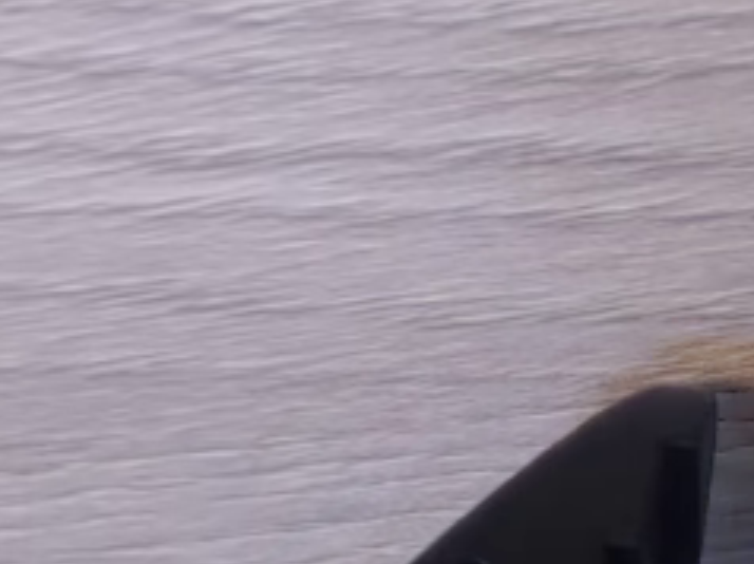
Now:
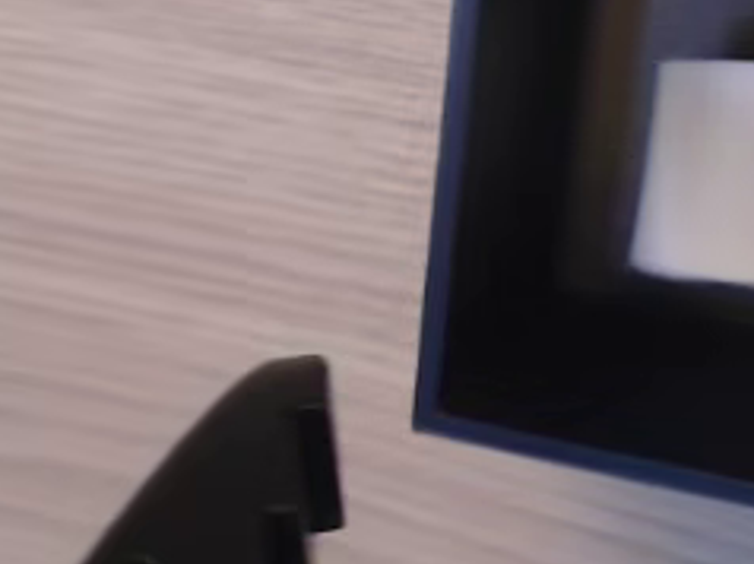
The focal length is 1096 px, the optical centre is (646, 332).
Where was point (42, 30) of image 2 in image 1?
out of view
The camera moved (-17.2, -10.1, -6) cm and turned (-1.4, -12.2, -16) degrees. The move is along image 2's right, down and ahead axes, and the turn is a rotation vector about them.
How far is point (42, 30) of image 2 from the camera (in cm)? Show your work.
Same point in image 1: out of view, so can't triangulate
Depth ≈ 20.0 cm
